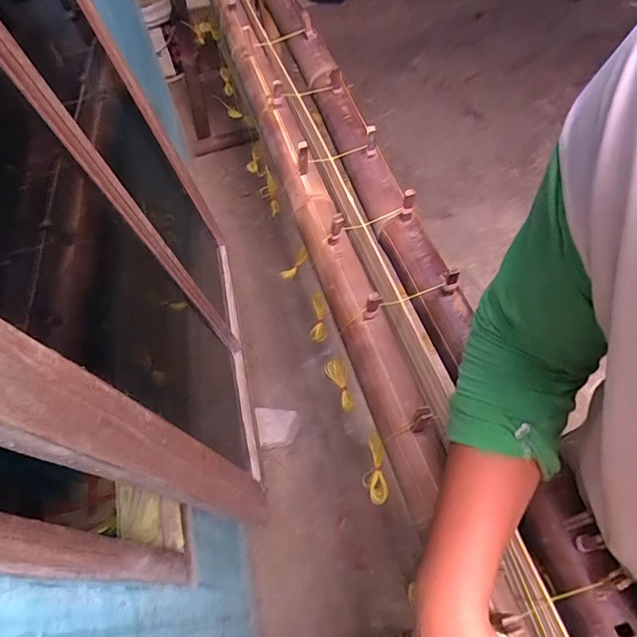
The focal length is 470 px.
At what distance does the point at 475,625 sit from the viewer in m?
0.348

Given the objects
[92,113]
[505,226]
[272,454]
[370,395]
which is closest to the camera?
[370,395]

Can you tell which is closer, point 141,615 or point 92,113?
point 141,615

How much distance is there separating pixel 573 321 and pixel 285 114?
0.679 meters

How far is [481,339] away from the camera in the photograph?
41.1 centimetres

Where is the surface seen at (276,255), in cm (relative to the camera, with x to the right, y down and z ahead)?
(-16.3, -24.4, 179.1)

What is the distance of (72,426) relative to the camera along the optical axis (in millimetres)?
308

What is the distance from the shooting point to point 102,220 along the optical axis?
0.776 metres

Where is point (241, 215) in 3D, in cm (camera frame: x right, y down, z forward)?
(-30.5, -40.6, 183.5)

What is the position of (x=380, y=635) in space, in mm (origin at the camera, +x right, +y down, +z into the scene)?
(151, 772, 1135)

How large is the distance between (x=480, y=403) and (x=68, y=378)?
0.320 metres

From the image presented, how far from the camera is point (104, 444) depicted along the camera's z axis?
33.9 centimetres

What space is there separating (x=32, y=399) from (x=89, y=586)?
0.868ft

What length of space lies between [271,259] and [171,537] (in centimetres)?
118.4

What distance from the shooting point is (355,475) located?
1.378 meters

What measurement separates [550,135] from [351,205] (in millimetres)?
1756

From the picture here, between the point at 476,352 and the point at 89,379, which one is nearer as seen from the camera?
the point at 89,379

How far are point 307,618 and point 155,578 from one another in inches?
29.48

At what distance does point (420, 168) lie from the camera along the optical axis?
6.497 feet

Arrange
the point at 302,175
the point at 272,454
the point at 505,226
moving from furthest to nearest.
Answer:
the point at 505,226 → the point at 272,454 → the point at 302,175

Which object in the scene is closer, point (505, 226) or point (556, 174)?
point (556, 174)

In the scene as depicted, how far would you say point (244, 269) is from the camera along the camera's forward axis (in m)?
1.692

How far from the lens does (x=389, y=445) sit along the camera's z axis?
0.554 meters
